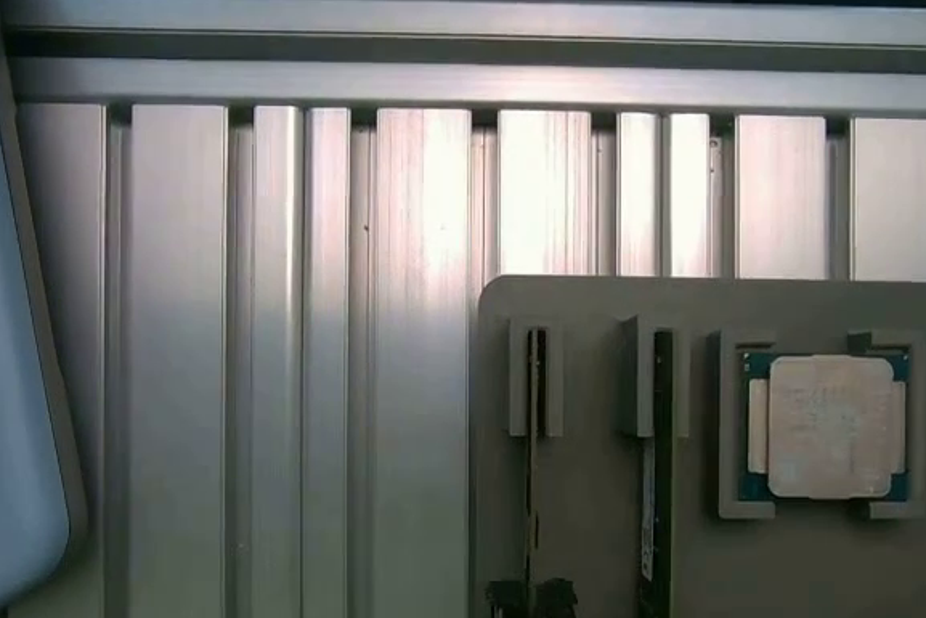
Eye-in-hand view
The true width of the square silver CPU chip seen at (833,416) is 40 millimeters.
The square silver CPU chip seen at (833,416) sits 190 millimeters from the camera.
